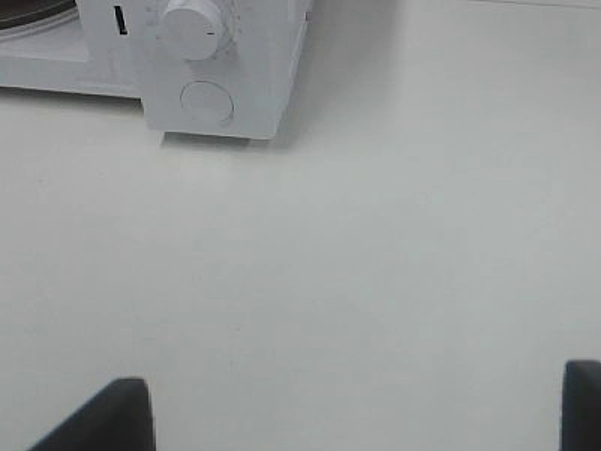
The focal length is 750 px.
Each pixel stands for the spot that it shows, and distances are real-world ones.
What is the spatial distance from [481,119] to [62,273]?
317mm

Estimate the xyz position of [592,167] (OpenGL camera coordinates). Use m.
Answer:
(0.209, 0.042, -0.525)

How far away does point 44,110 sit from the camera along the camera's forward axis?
57.8cm

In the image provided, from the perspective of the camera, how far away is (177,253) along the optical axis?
0.477 metres

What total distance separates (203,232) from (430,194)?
6.13 inches

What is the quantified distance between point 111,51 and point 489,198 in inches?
10.92

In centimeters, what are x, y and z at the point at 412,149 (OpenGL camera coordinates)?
(8.2, 5.6, -54.0)

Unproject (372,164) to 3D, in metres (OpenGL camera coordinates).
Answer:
(0.051, 0.044, -0.530)

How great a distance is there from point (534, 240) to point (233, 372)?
0.690ft

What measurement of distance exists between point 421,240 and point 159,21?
0.212 meters

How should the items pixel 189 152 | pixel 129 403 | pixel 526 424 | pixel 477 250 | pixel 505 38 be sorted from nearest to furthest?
1. pixel 129 403
2. pixel 526 424
3. pixel 477 250
4. pixel 189 152
5. pixel 505 38

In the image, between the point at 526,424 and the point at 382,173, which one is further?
the point at 382,173

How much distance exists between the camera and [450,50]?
0.627 metres

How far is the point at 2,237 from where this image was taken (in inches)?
19.28

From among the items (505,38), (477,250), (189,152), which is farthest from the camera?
(505,38)

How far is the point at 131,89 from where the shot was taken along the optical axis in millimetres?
546

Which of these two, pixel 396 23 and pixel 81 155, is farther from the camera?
pixel 396 23

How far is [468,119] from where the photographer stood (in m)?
0.563

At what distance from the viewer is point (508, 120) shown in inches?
22.09

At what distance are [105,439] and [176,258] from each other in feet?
1.247

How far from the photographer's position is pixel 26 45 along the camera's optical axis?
56.1 centimetres

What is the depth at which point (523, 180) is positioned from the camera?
1.694ft

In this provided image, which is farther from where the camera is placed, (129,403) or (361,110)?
(361,110)
